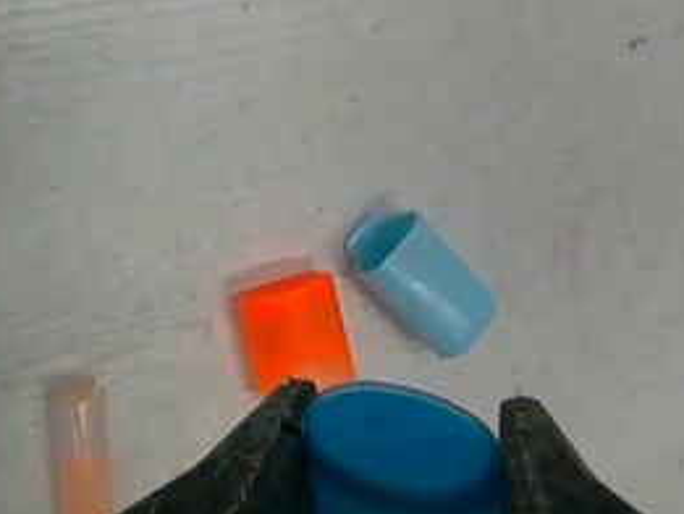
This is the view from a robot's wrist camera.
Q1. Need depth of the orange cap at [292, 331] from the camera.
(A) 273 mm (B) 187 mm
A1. A

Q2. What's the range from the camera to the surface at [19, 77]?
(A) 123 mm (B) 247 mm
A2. B

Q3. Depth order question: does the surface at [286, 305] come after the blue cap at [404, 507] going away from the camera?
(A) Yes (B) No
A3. A

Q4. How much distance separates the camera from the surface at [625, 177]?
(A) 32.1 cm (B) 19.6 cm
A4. A

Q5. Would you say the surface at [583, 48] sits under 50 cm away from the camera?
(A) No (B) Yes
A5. B

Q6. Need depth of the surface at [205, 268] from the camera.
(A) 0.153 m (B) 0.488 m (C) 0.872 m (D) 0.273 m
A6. D

